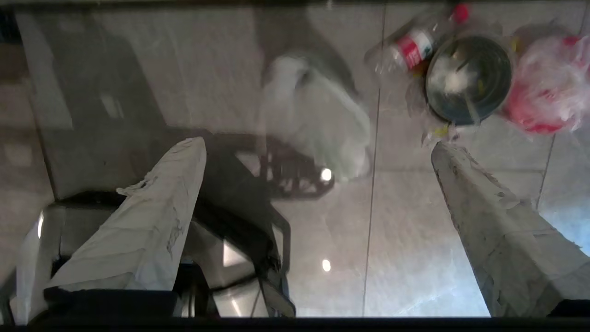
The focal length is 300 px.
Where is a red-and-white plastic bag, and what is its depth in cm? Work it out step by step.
Location: (547, 106)
Opposite edges: (547, 37), (547, 133)
Span in pixels = 133 - 37 = 96 px
Physical span ≈ 19.7 cm
Distance from the camera = focal length × physical span / span in pixels = 300 × 19.7 / 96 = 61.6 cm
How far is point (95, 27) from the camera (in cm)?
65.8
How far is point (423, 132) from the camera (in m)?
0.688
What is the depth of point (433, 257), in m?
0.773
